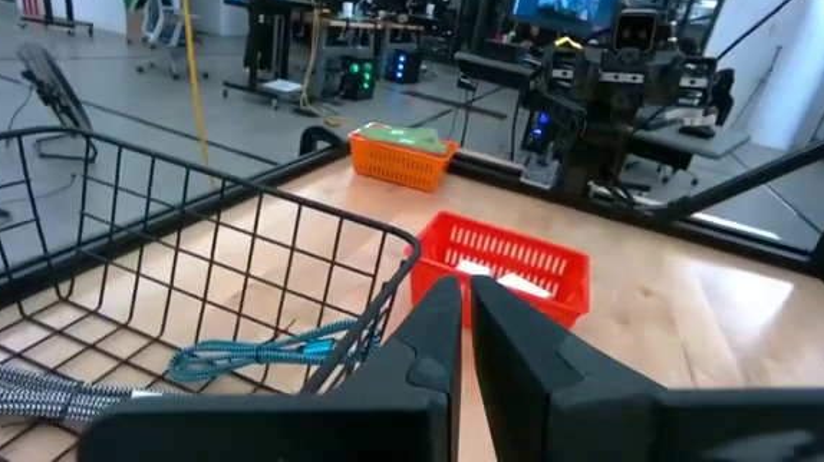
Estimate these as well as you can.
Lateral shift needed to align the end effector with the red bin @ x=501, y=256? I need it in inches. Reply in plain English.
Something like 2.8in right.
Would moving the gripper 6in in its pointing direction leave it still before the red bin @ x=501, y=256?
Yes
